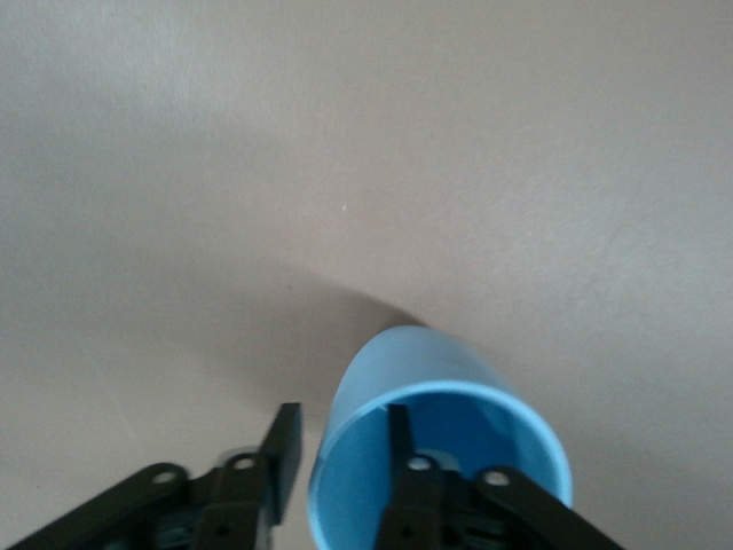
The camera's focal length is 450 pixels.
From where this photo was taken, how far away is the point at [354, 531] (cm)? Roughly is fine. 14cm
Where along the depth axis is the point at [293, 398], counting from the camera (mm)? 226mm
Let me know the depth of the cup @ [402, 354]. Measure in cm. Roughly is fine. 16cm
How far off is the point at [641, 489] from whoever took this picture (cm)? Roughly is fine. 23cm
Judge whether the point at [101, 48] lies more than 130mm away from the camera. Yes
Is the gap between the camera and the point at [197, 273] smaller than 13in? Yes
